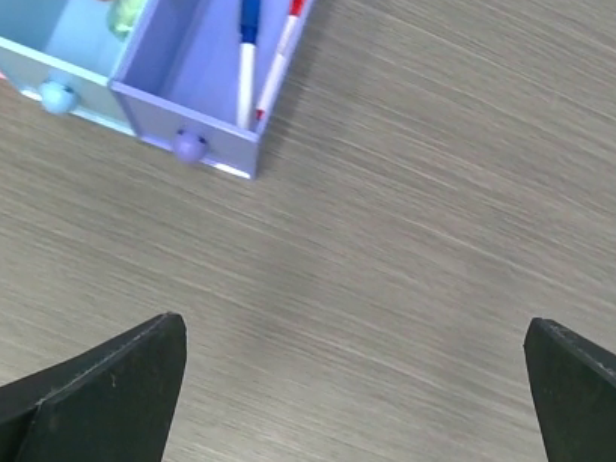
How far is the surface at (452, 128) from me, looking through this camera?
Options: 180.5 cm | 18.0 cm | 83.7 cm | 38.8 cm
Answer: 38.8 cm
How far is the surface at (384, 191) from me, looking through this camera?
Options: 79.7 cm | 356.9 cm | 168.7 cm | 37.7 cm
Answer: 37.7 cm
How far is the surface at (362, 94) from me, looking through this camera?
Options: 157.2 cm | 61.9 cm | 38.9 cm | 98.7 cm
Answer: 38.9 cm
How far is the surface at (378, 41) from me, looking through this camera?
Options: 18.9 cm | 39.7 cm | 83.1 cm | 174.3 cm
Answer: 39.7 cm
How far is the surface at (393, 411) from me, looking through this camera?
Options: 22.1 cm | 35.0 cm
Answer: 35.0 cm
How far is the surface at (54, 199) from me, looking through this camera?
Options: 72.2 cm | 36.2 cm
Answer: 36.2 cm
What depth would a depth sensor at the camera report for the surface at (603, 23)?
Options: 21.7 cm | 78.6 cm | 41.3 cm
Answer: 41.3 cm
